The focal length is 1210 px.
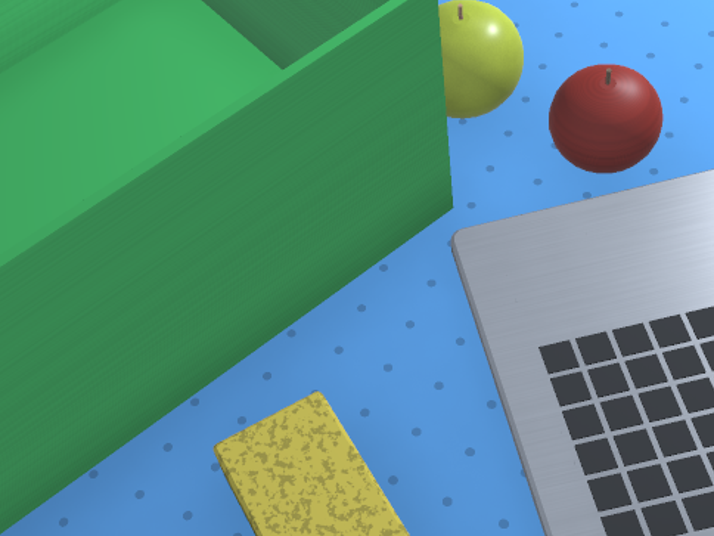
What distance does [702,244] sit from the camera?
651mm

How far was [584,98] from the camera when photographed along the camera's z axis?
66.3 cm

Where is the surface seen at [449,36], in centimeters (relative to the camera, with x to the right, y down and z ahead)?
(5.2, -13.1, 69.0)

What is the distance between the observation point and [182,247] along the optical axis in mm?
561

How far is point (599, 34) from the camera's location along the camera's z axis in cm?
76.5

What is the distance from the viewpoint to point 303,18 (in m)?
0.698

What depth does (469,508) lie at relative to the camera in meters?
0.592

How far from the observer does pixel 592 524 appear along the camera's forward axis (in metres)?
0.568

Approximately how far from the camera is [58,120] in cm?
77.1

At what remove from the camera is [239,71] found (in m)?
0.778

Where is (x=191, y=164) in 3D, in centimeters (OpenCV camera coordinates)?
(-7.3, -4.5, 52.9)

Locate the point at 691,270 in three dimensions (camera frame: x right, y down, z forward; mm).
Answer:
(173, 1, 643)
